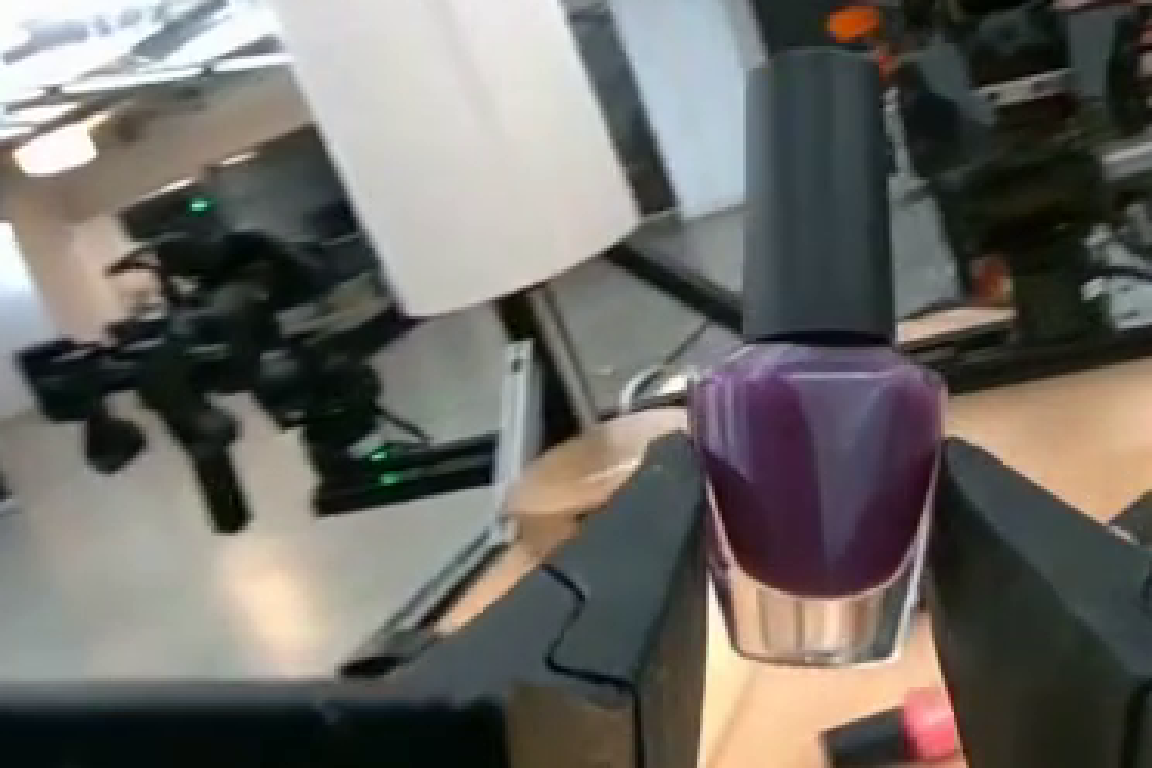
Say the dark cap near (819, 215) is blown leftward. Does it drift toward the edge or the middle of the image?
The middle

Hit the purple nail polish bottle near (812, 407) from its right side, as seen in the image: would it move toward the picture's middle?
Yes

